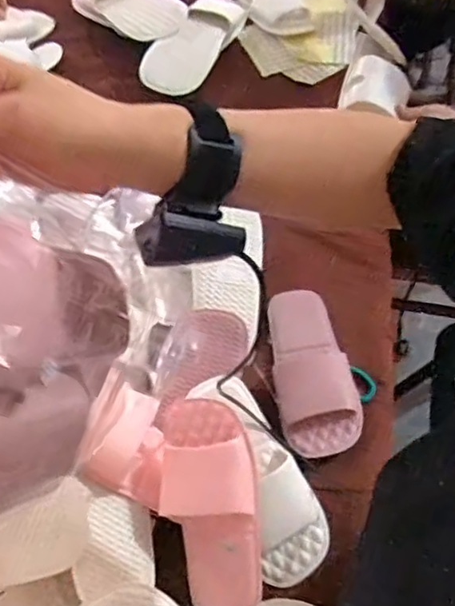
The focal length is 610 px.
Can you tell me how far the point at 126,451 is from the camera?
0.673m

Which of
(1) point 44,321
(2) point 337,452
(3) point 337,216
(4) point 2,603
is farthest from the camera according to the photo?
(2) point 337,452

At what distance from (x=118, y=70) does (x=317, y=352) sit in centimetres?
79.3

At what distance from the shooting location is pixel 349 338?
2.708 ft

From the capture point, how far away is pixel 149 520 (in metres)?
0.655

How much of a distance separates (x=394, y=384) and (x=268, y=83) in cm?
65.4

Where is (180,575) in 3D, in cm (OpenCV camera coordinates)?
(-5.2, 30.2, 66.5)

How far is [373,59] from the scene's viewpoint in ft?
3.091

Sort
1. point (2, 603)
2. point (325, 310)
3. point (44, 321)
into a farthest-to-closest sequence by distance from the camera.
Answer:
1. point (325, 310)
2. point (2, 603)
3. point (44, 321)

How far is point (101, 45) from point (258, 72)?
0.329 meters

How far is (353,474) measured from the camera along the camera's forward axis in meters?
0.719

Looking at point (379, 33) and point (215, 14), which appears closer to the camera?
point (379, 33)

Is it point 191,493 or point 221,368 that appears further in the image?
point 221,368

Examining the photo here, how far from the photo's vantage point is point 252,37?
1.185 metres

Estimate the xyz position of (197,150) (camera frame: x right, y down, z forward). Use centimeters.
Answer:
(-1.8, -9.1, 37.5)

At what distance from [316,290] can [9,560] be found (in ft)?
1.656

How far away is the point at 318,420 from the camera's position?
2.421 ft

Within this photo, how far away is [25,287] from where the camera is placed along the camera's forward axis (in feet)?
1.009

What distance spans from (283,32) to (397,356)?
71.3 centimetres

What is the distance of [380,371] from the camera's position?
80.0 centimetres

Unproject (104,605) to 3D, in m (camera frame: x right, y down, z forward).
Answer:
(-0.115, 0.283, 0.560)

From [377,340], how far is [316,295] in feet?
0.336

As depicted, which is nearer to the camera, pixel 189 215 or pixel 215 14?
pixel 189 215
